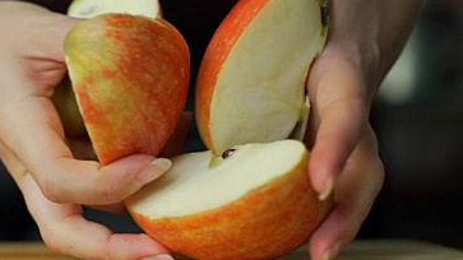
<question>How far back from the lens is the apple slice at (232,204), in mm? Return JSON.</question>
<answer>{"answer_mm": 661}</answer>
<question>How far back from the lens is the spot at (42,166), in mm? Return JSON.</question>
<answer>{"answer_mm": 687}</answer>
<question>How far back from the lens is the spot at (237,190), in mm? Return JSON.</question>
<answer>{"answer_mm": 663}</answer>
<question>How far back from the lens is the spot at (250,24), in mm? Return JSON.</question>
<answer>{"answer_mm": 687}</answer>
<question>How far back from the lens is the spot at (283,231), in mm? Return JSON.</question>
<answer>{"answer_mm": 668}</answer>
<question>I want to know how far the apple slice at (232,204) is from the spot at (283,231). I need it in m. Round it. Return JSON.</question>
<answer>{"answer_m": 0.02}</answer>
